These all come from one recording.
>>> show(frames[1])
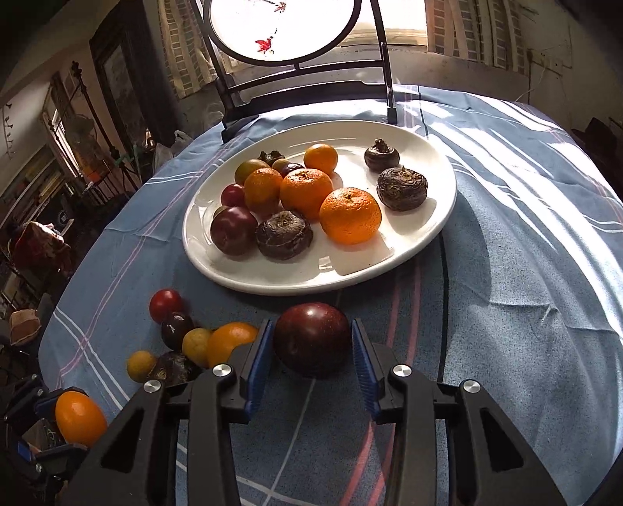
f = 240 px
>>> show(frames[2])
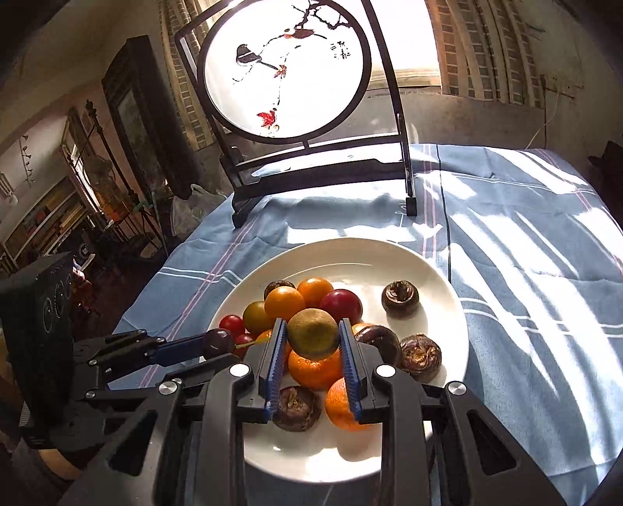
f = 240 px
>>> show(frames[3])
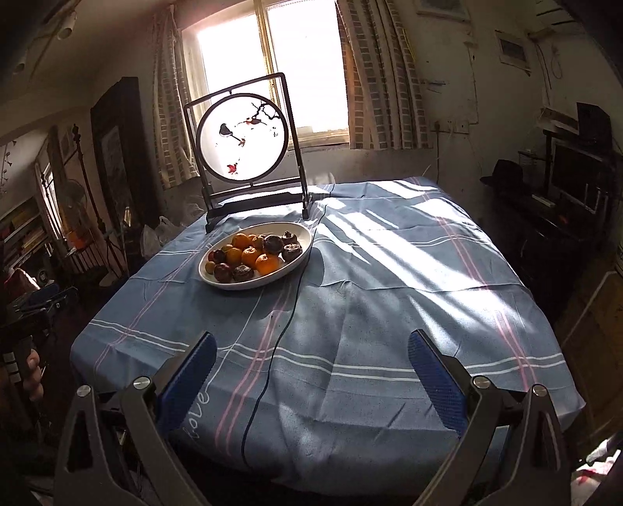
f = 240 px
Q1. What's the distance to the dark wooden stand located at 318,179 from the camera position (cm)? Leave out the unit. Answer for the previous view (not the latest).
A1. 43.4

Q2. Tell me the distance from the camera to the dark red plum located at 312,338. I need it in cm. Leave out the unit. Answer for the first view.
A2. 11.0

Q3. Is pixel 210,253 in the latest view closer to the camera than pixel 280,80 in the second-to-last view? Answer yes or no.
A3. No

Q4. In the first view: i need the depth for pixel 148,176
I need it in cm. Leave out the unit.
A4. 137.1

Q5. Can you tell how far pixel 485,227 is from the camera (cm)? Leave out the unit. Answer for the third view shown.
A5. 125.8

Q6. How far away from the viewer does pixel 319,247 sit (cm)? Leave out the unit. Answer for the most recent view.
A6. 51.5

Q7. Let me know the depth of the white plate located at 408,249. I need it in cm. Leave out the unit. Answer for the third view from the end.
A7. 12.7

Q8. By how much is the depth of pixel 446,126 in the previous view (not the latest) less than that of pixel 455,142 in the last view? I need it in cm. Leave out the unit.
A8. 30.7

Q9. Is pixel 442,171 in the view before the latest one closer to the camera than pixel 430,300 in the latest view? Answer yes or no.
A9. No

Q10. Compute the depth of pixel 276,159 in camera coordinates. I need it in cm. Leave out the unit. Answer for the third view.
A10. 70.0

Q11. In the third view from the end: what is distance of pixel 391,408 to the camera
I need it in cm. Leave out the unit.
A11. 6.4

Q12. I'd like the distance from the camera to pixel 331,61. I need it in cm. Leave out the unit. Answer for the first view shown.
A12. 79.0

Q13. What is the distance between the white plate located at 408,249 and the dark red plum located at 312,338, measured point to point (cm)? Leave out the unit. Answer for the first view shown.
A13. 7.2

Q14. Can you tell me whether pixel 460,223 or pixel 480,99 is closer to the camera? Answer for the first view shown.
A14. pixel 460,223

